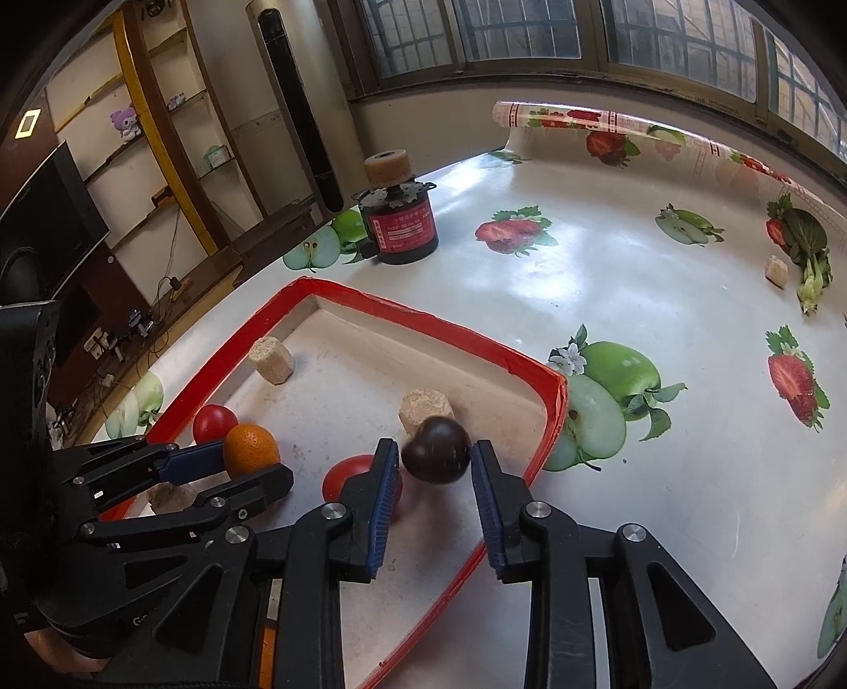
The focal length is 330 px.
> Suppose two grippers wait at opposite side edges of the image. Which one, right or left, has the shorter reach to the small block at (269, 355)?
left
> If this photo were printed and then turned round through a half circle, which side would the small block at (269, 355) be on, right or left?
right
